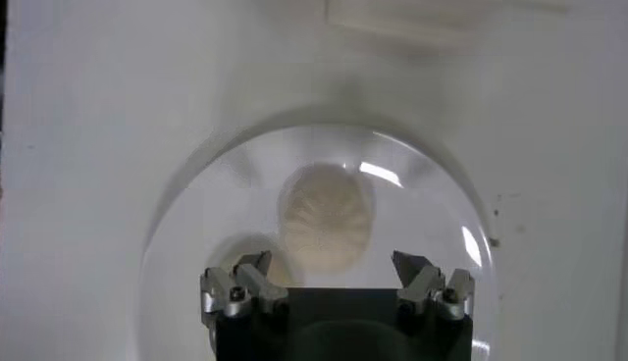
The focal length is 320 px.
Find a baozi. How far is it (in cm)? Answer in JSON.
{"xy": [326, 218], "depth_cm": 28.8}
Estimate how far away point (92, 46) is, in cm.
26.8
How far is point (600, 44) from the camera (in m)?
0.321
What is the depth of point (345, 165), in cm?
27.8
